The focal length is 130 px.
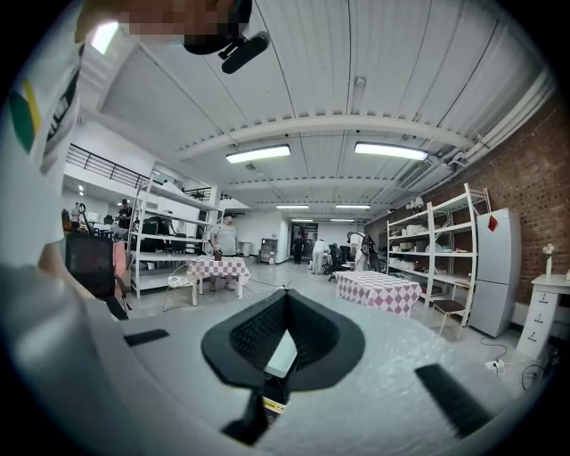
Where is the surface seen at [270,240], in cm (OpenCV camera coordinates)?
(-72.1, 78.3, 626.5)

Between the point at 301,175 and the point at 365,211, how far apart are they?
373.3 cm

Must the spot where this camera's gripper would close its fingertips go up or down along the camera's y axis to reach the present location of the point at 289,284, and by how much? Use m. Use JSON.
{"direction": "down", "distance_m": 1.588}

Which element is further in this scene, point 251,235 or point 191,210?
point 251,235

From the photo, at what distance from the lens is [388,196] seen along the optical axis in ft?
12.994

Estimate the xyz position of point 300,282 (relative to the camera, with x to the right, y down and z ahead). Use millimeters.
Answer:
(432, 1697, 3711)

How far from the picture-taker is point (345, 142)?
205.4cm

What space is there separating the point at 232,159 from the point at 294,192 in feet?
9.116

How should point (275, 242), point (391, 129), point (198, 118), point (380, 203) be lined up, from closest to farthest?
point (391, 129), point (198, 118), point (380, 203), point (275, 242)

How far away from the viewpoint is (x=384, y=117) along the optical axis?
133.0cm

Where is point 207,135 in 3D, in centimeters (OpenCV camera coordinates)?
(-146.0, -166.4, 206.2)

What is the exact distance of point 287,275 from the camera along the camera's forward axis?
4444mm

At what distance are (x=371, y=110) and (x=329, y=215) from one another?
4.665 m

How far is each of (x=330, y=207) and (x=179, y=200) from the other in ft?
17.225

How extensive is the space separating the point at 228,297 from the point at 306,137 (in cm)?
329.9

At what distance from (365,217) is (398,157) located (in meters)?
3.795

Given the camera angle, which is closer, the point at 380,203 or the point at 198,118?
the point at 198,118

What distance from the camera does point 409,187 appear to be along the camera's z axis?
2.623m

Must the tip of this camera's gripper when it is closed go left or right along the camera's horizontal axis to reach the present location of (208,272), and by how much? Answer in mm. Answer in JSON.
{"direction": "left", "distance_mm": 1168}

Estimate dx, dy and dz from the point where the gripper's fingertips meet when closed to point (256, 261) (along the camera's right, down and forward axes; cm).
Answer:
(-140.3, 171.9, 611.1)

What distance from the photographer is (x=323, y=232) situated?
628.3 cm

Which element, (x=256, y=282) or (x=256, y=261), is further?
(x=256, y=261)

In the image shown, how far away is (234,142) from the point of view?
6.781 feet

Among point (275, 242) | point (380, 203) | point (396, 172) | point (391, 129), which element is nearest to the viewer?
point (391, 129)

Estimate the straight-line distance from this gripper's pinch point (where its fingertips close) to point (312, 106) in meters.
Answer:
2.146

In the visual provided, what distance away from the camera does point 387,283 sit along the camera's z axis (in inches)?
40.11

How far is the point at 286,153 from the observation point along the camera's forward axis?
2038mm
